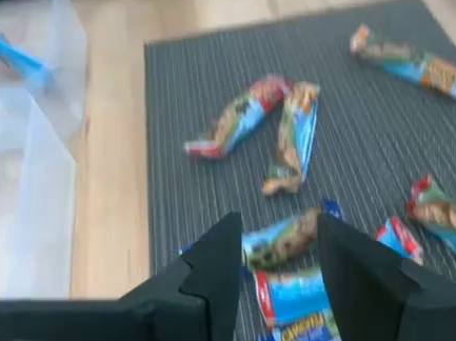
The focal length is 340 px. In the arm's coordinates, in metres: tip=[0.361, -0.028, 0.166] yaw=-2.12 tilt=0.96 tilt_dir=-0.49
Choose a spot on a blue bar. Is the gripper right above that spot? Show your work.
Blue bar: pixel (14, 54)
Spot straight below the gripper: (285, 329)
Offset right in the image ≈ -0.303 m
Offset up in the image ≈ 0.303 m
Image right, in the arm's axes = (cos(yaw), sin(yaw)) = (cos(-2.12), sin(-2.12)) = (-0.522, -0.853)
Image up, in the arm's axes = (-sin(yaw), cos(yaw)) = (0.853, -0.522)
Move = offset right · image right + offset up · image up = -0.303 · (-0.522, -0.853) + 0.303 · (0.853, -0.522) = (0.417, 0.100) m
Goal = tip + move = (0.361, -0.028) + (0.417, 0.100) = (0.778, 0.072) m
Distance to move = √(0.417² + 0.100²) = 0.429 m
Lined up (within 0.02 m)? 0.429 ≥ 0.02, so no
